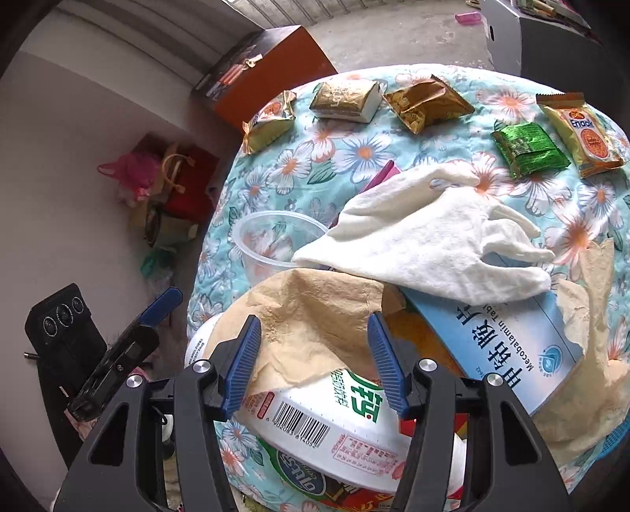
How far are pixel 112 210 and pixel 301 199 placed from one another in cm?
148.6

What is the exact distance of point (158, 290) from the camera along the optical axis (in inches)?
49.29

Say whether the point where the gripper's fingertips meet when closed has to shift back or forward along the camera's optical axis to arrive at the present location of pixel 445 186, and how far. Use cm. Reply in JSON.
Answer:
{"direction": "forward", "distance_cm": 2.4}

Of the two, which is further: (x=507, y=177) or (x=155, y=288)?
(x=155, y=288)

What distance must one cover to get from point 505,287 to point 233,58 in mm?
1202

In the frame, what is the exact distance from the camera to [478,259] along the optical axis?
107 mm

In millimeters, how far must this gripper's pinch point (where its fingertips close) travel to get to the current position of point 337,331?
19

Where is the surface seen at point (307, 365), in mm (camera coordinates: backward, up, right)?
(-119, -55, -3)

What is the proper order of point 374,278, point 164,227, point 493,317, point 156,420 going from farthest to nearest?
point 164,227
point 374,278
point 493,317
point 156,420

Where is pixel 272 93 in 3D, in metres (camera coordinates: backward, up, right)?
(-0.688, 0.576, -0.138)

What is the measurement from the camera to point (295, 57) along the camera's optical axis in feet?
2.025

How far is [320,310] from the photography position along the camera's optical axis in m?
0.143

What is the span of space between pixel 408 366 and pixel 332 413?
45 mm

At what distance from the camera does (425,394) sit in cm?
6.5

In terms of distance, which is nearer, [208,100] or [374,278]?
[374,278]

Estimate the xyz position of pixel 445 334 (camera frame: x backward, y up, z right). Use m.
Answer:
(-0.113, -0.040, 0.073)

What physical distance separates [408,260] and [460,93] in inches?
8.50

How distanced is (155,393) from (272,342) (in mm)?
70

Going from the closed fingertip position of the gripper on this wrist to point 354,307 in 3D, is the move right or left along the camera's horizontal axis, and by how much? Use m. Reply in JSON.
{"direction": "right", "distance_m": 0.023}

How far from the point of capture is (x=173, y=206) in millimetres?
1037

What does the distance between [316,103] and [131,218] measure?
1.338m

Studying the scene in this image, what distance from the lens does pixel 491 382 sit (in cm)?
6.0

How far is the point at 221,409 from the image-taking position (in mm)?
63

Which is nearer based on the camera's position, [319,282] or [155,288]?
[319,282]

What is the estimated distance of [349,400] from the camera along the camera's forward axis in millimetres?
103

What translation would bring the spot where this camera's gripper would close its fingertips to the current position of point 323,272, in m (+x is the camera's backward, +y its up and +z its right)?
(-0.018, 0.029, 0.006)

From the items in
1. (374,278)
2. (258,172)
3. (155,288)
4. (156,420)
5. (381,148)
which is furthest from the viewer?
(155,288)
